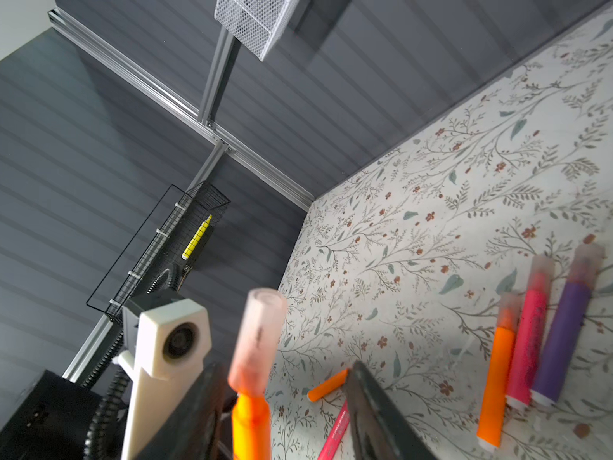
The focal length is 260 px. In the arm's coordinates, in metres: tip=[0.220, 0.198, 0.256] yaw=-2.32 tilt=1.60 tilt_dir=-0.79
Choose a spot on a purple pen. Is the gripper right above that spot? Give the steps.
Purple pen: at (563, 335)
Spot straight below the gripper: below the image
Gap right in the image: about 0.076 m
Gap up in the image: about 0.092 m
Image right, in the arm's axes = (cos(yaw), sin(yaw)) = (cos(-2.32), sin(-2.32)) = (-0.681, -0.732)
Image up, in the arm's axes = (-sin(yaw), cos(yaw)) = (0.732, -0.681)
Move = gap right * image right + gap up * image up = 0.076 * (-0.681, -0.732) + 0.092 * (0.732, -0.681) = (0.016, -0.118) m
Goal = tip + move = (0.220, 0.198) + (0.016, -0.118) = (0.236, 0.080) m
Distance to move = sqrt(0.016^2 + (-0.118)^2) = 0.119 m
Lined up (within 0.02 m)? 0.119 >= 0.02, so no
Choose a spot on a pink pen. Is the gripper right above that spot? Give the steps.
Pink pen: at (529, 342)
Spot straight below the gripper: below the image
Gap right in the image: about 0.053 m
Gap up in the image: about 0.101 m
Image right, in the arm's axes = (cos(yaw), sin(yaw)) = (cos(-2.32), sin(-2.32)) = (-0.681, -0.732)
Image up, in the arm's axes = (-sin(yaw), cos(yaw)) = (0.732, -0.681)
Move = gap right * image right + gap up * image up = 0.053 * (-0.681, -0.732) + 0.101 * (0.732, -0.681) = (0.038, -0.108) m
Goal = tip + move = (0.220, 0.198) + (0.038, -0.108) = (0.258, 0.090) m
Distance to move = sqrt(0.038^2 + (-0.108)^2) = 0.114 m
Lined up (within 0.02 m)? 0.114 >= 0.02, so no
